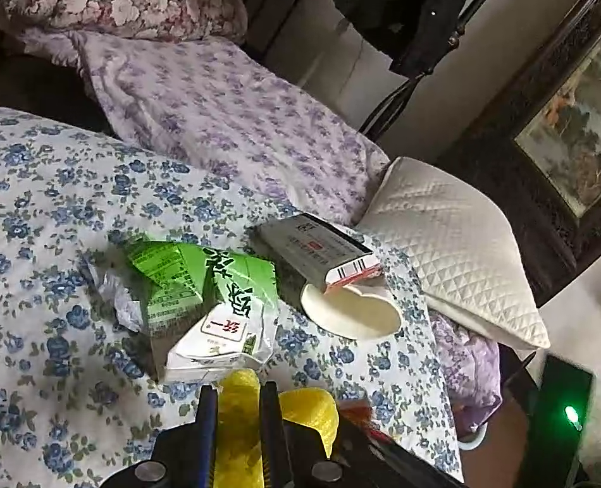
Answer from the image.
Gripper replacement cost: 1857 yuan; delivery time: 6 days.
Estimate the real-world distance between the point at (239, 437) and pixel (198, 238).
Answer: 20.3cm
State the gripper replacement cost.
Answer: The gripper replacement cost is 1857 yuan.
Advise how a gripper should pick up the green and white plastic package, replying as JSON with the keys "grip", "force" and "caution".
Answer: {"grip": "pinch a fold of the plastic", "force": "gentle", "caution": "avoid catching the cloth underneath"}
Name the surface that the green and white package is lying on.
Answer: A blue floral cloth
I want to know how far the point at (239, 437) is from the camera.
Answer: 11.2cm
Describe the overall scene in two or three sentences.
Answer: A bed or similar surface is covered with a white cloth printed with blue flowers, and a few items lie on it, including a green and white plastic package, a box and a cream-coloured object. Black gripper fingers at the bottom are by something bright yellow. Behind are a purple floral cloth, a pale quilted pillow and part of a framed picture.
